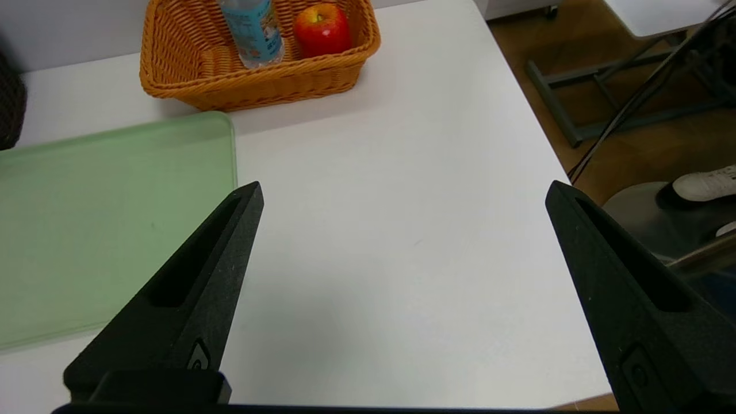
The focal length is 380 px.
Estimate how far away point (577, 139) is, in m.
1.48
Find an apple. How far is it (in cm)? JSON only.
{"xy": [320, 22], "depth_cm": 49.1}
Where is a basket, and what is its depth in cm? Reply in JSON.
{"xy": [195, 38], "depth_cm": 56.6}
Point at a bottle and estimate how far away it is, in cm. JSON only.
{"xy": [254, 38], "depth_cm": 49.2}
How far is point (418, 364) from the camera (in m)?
0.36
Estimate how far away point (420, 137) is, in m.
0.50
